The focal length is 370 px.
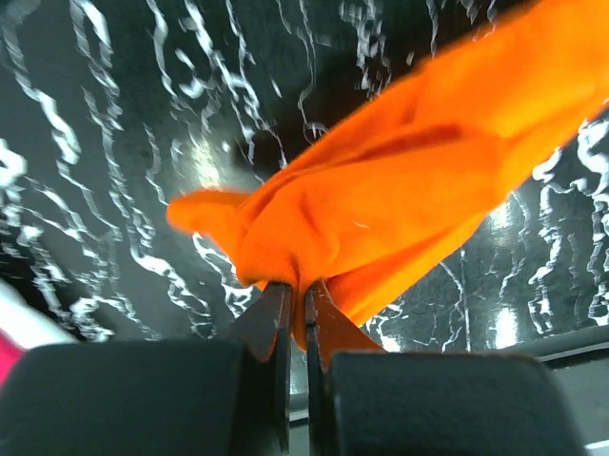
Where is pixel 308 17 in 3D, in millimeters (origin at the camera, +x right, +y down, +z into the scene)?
(2, -154, 265)

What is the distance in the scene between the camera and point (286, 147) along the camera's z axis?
0.296m

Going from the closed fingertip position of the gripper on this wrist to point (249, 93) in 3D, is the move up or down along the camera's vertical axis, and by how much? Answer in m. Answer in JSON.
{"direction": "up", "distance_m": 0.124}

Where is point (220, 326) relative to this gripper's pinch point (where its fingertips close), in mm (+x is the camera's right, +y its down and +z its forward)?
(-79, 70, 200)

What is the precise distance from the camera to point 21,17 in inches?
10.04

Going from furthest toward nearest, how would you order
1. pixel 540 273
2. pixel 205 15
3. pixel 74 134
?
1. pixel 540 273
2. pixel 74 134
3. pixel 205 15

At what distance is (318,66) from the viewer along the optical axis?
0.907 ft

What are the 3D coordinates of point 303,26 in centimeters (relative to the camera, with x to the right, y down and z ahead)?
(-0.2, -14.9, 26.6)

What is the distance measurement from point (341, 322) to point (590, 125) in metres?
0.327

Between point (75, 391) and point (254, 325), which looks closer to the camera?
point (75, 391)

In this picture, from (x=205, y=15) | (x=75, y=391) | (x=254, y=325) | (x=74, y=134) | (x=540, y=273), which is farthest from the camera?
(x=540, y=273)

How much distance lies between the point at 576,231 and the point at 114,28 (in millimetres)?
415

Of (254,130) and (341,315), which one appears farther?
(254,130)

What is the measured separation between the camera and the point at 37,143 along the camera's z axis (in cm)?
28.4

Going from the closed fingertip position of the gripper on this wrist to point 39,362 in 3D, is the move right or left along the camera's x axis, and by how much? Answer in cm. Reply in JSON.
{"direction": "left", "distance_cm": 2.2}

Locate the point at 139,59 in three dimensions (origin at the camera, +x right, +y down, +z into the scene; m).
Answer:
(-0.121, -0.126, 0.268)

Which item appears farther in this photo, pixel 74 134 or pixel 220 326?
pixel 220 326

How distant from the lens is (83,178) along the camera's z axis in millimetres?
295

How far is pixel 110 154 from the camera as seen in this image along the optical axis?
0.290 metres

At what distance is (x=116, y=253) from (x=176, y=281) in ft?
0.183

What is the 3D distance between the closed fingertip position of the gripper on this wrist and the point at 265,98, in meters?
0.182

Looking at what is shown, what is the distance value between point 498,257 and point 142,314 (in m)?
0.333

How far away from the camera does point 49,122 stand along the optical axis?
0.279m

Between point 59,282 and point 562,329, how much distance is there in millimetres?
484

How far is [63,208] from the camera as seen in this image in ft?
0.991

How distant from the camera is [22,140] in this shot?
28.2cm

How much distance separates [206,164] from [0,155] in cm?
15.8
